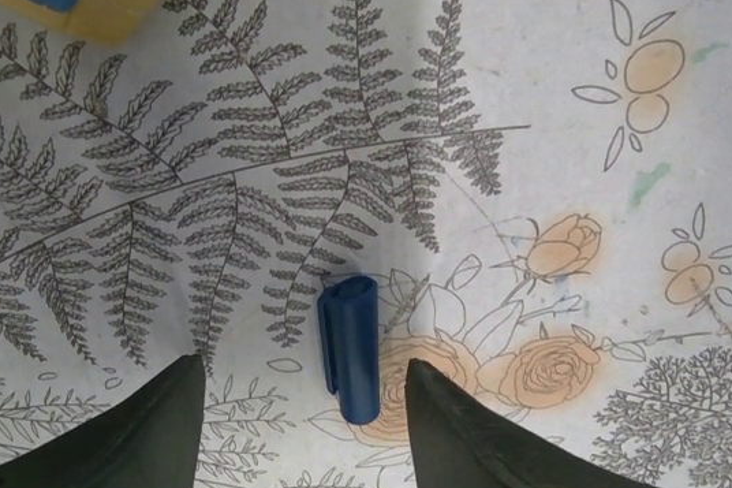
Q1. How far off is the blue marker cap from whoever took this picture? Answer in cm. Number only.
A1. 14.4

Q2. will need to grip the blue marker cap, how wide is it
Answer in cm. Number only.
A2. 1.5

